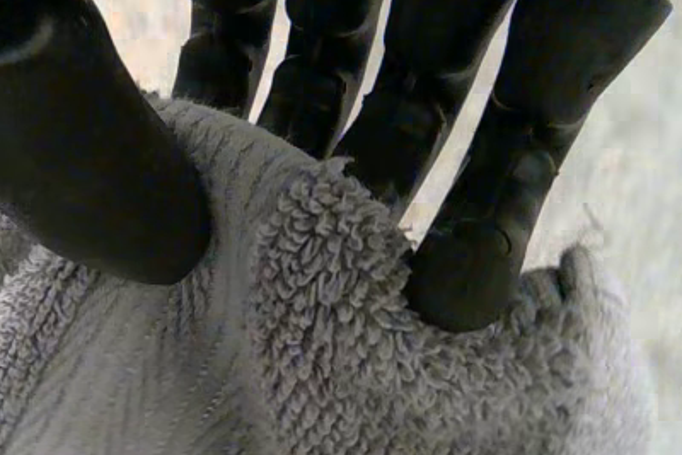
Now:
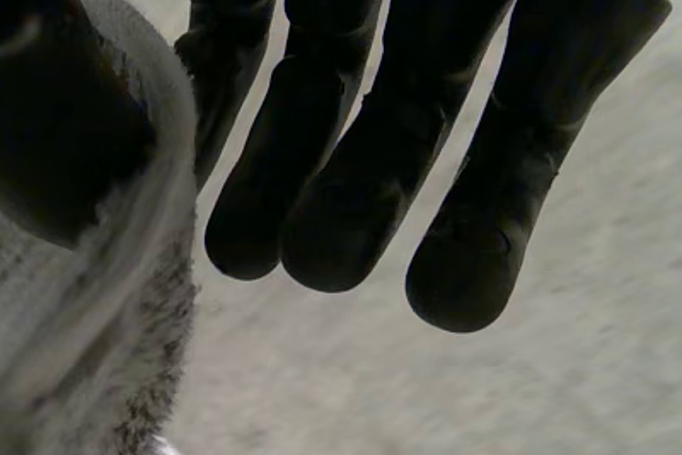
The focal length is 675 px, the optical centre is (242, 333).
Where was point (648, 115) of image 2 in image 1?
out of view
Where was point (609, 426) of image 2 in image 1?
out of view
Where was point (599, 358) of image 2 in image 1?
out of view
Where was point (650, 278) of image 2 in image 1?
out of view
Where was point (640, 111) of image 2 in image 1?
out of view
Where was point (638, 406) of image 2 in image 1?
out of view
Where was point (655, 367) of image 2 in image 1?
out of view
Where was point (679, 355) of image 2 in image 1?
out of view
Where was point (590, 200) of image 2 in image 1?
out of view
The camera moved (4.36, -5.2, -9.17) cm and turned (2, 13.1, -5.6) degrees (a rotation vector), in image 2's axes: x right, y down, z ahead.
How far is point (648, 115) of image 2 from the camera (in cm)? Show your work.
Match in image 1: out of view, so can't triangulate
Depth by eye ≈ 55.2 cm
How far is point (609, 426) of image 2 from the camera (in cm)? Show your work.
Match in image 1: out of view, so can't triangulate
Depth by eye ≈ 57.3 cm
